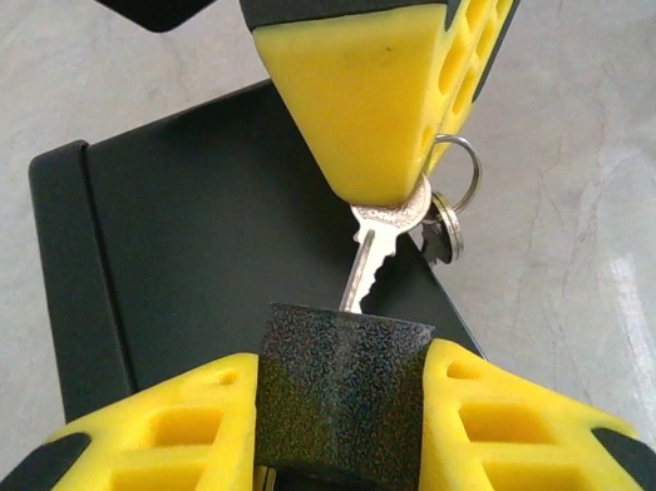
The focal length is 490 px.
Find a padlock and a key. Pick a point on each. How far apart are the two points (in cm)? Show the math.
Padlock: at (341, 372), depth: about 8.3 cm
Key: at (366, 266), depth: about 10.0 cm
Gap across the image: about 1.6 cm
Depth gap = 10.0 - 8.3 = 1.7 cm
Straight-line distance = sqrt(gap across the image^2 + depth gap^2) = sqrt(1.6^2 + 1.7^2) = 2.3 cm
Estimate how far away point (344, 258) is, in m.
0.117
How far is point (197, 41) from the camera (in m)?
0.423
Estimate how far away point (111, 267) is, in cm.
12.0
